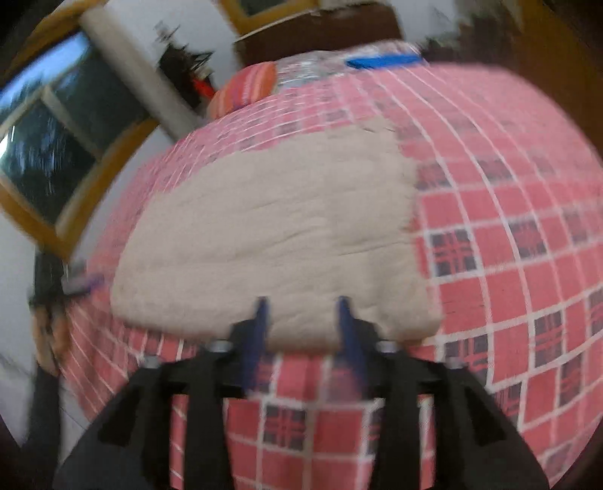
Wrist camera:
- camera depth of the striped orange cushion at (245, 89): 1.116 m
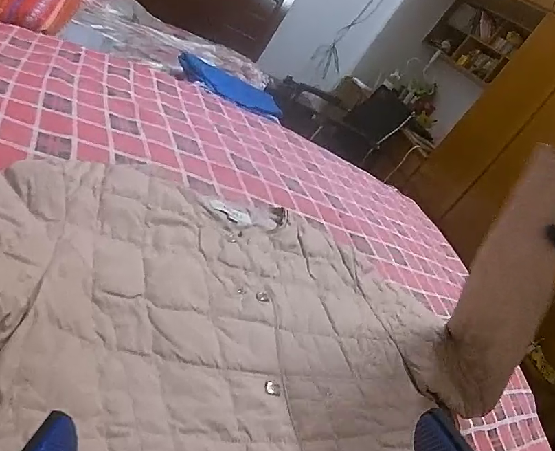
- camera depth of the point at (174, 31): 2.344 m
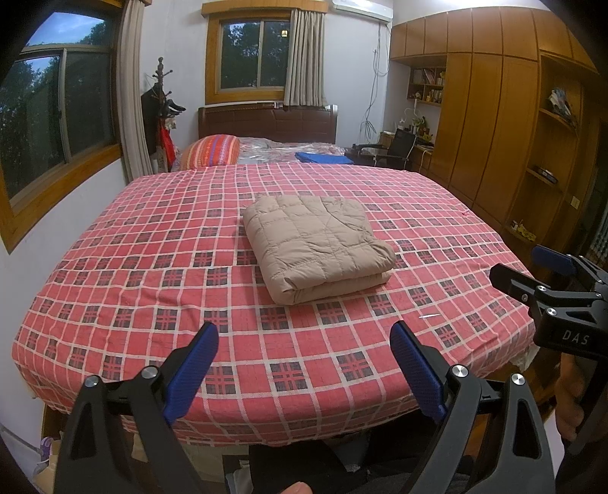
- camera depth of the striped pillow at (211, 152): 1.545 m
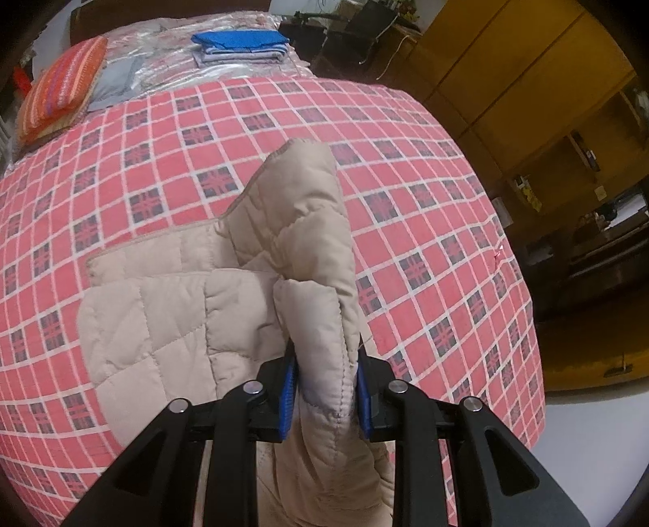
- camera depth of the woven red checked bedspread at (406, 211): 0.352 m
